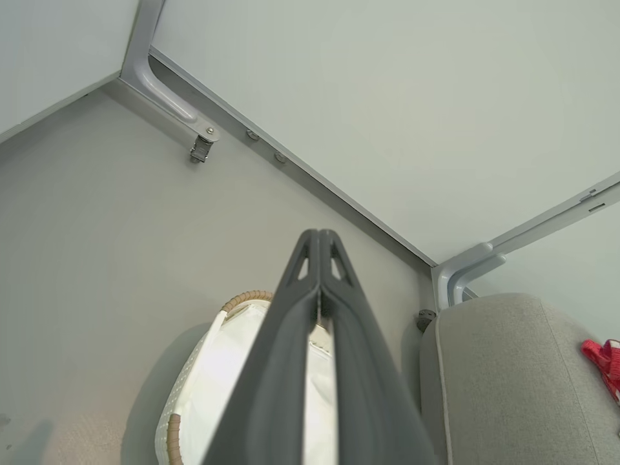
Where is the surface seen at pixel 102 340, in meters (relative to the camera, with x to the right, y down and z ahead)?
(-0.289, 0.151, 0.433)

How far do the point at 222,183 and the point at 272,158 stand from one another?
0.20m

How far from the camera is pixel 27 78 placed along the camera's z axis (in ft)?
1.22

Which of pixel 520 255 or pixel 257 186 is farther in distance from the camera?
pixel 520 255

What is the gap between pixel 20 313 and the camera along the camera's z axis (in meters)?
0.39

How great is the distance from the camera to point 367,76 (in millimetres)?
626

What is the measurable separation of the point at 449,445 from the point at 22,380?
2.147 ft

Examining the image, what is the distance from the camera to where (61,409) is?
372mm

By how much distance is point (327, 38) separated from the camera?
0.59 m

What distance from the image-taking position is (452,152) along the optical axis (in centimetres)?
70.7

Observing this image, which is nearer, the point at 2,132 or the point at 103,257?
the point at 2,132

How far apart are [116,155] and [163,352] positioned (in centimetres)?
37.3

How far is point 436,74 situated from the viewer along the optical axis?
1.970ft

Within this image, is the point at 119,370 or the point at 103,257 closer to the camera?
the point at 119,370

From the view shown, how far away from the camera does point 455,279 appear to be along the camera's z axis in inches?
37.91

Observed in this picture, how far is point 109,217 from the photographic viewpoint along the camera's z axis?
0.52 m

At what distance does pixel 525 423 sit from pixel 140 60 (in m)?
0.90

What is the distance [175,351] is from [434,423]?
0.50 m

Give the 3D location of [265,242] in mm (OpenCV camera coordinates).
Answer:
(-99, 21, 695)

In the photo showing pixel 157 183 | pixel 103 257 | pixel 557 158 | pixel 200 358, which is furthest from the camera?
pixel 557 158

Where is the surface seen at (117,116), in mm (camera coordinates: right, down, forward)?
(-393, -237, 622)

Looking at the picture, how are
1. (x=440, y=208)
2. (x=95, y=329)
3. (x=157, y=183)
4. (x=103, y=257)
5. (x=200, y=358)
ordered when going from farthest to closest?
(x=440, y=208) > (x=157, y=183) > (x=103, y=257) > (x=95, y=329) > (x=200, y=358)

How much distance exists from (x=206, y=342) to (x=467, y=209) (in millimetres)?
721
